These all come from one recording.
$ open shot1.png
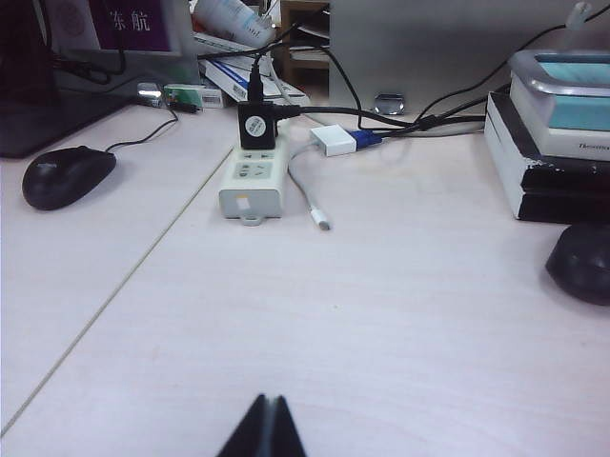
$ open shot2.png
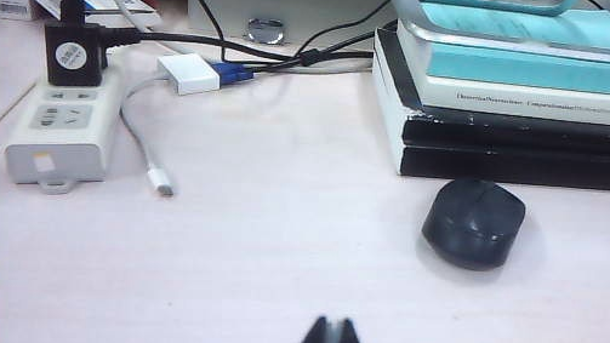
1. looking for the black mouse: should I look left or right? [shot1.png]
Left
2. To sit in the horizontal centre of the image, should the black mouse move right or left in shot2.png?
Left
